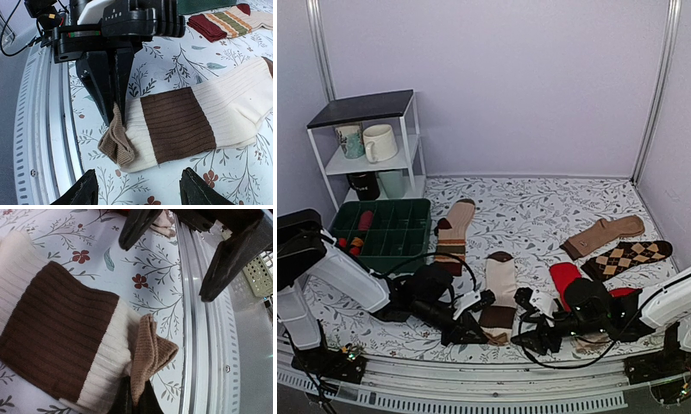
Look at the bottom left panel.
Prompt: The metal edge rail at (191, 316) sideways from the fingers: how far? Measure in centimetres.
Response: Something like 6.6 centimetres right.

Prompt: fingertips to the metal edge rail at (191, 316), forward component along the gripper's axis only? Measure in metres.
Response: Roughly 0.081 metres.

